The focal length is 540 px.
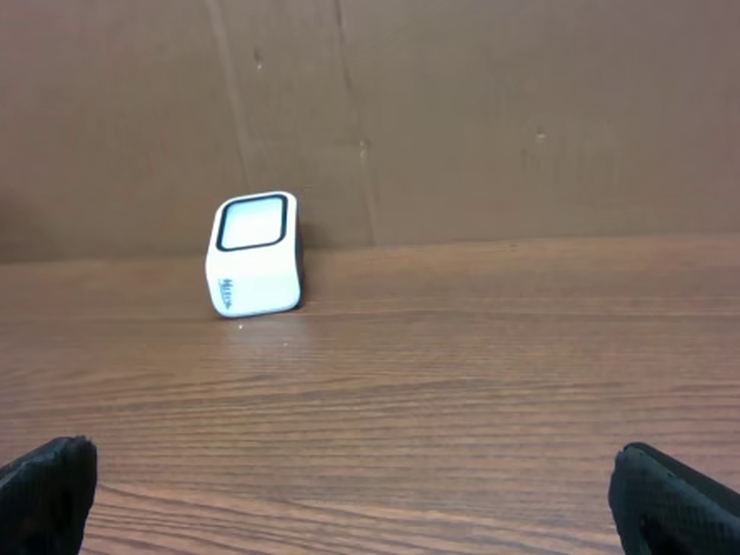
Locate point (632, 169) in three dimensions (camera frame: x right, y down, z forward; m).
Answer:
(0.265, -0.110, 0.549)

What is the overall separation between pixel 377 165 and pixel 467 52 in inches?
5.93

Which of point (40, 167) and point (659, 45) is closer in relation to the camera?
point (659, 45)

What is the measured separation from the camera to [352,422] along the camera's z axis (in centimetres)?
37.7

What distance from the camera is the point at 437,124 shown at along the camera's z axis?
0.57 m

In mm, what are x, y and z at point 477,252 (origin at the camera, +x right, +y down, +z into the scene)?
(117, -27, 593)

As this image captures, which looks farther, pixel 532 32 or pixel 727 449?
pixel 532 32

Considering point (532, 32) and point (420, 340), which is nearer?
point (420, 340)

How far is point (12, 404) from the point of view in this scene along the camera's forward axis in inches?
17.86

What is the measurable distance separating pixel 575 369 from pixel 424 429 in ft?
0.41

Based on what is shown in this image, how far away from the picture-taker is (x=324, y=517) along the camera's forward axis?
1.015 feet

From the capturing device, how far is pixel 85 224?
74.2 cm

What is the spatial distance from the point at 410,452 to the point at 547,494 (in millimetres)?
84

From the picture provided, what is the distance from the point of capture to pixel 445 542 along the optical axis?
0.28 metres

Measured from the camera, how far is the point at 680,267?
0.50 meters

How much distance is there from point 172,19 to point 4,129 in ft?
1.02

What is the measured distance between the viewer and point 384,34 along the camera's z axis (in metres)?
0.54
